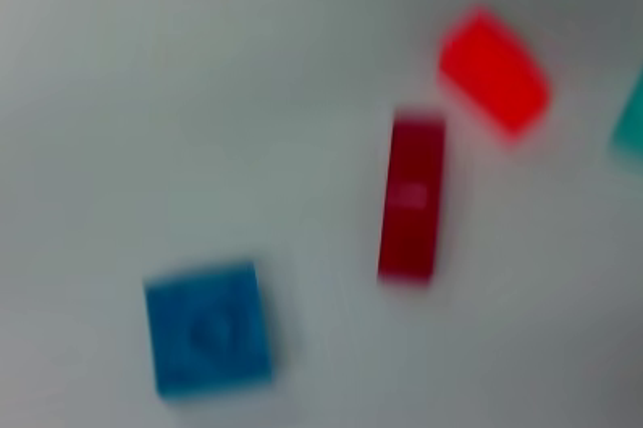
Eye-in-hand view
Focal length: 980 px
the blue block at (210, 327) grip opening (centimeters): 3.1
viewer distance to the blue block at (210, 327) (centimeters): 25.5
